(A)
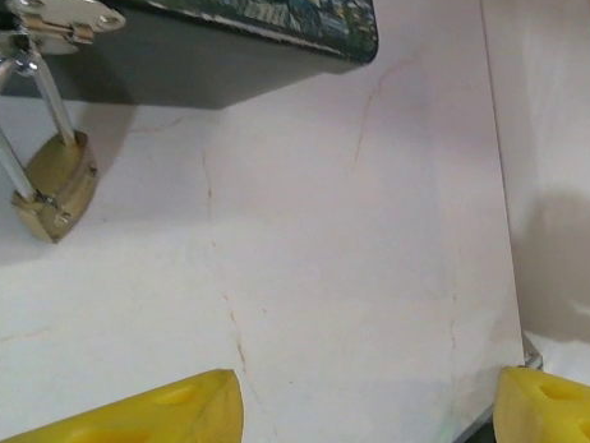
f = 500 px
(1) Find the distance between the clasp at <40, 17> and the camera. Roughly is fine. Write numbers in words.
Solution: Ten centimetres
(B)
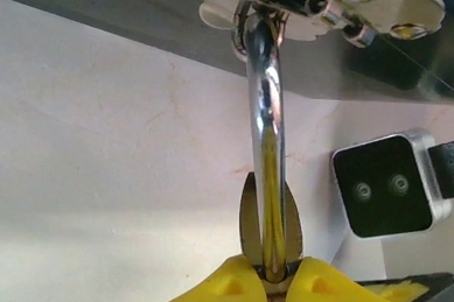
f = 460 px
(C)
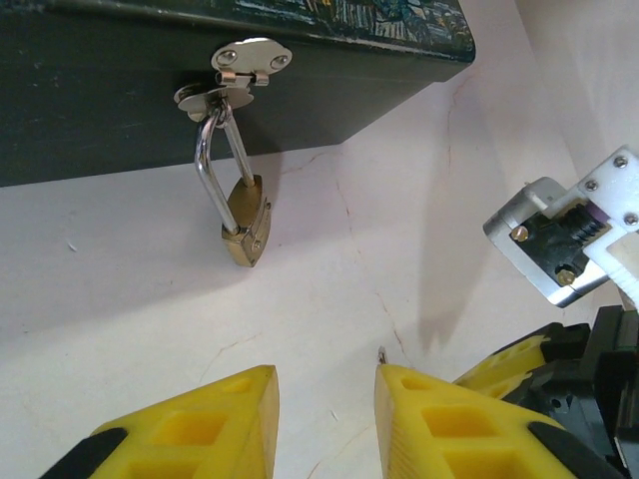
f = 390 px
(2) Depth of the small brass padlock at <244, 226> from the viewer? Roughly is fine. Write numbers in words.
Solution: Fourteen centimetres
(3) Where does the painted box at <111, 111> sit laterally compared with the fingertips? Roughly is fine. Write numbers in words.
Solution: Six centimetres left
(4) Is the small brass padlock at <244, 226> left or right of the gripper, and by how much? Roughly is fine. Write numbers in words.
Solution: Three centimetres left
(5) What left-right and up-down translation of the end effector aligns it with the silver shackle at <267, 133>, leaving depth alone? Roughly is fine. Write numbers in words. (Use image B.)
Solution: Zero centimetres left, four centimetres up
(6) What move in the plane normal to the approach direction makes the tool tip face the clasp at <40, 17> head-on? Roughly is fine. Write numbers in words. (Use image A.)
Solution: Seven centimetres left, six centimetres up
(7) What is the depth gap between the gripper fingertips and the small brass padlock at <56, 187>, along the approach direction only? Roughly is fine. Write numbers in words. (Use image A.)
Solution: Six centimetres
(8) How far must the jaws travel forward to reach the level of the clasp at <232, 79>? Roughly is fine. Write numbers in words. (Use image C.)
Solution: Four centimetres
